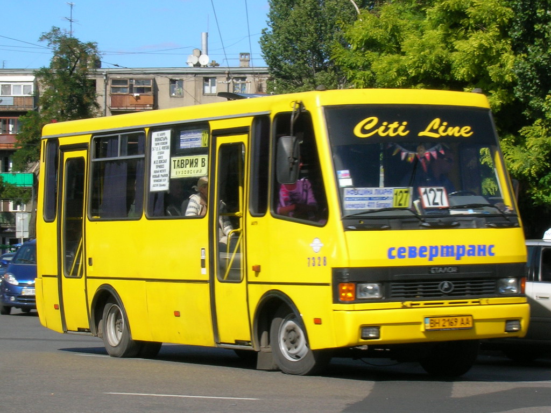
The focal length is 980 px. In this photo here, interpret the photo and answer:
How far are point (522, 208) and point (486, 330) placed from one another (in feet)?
50.8

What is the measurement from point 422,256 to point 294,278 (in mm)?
1305

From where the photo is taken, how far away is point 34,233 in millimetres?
71375

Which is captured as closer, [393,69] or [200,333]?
[200,333]

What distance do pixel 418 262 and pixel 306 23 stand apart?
168 ft

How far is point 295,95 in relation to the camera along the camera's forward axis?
33.1ft

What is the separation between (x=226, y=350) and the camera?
14789 mm

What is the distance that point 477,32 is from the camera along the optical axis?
69.9 ft

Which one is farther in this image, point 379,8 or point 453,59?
point 379,8

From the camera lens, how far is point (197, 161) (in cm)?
1141

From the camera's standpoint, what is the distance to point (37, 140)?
65688 mm

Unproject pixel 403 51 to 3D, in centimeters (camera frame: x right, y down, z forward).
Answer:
(320, -386, 2442)

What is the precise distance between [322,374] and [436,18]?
46.2 feet

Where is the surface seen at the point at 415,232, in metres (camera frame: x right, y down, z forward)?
(1.34, 0.25, 9.39)

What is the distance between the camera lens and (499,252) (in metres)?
9.72

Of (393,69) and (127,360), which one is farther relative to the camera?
(393,69)

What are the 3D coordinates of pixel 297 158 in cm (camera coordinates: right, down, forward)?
(22, -46, 953)

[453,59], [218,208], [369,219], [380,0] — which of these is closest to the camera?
[369,219]

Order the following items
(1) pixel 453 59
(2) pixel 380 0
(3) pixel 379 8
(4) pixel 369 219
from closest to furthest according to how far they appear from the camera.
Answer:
1. (4) pixel 369 219
2. (1) pixel 453 59
3. (3) pixel 379 8
4. (2) pixel 380 0

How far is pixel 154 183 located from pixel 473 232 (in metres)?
4.27

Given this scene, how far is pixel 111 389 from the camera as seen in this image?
9305 millimetres

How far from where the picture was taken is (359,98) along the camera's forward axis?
32.2ft

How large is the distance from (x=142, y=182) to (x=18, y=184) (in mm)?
68718
